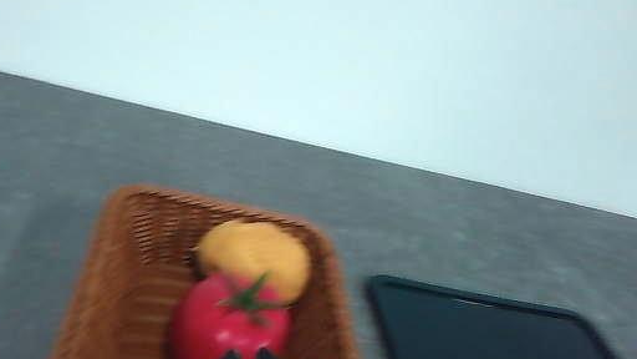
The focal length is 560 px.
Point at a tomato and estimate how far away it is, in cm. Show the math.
Pixel: (223, 315)
Edges: (172, 323), (287, 334)
Size in the image = sqrt((287 - 172)^2 + (334 - 323)^2) = 116 px
Actual size ≈ 7.8 cm
Depth = focal length * actual size / size in the image = 560 * 7.8 / 116 = 37.7 cm
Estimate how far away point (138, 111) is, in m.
0.720
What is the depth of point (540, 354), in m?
0.552
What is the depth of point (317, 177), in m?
0.722
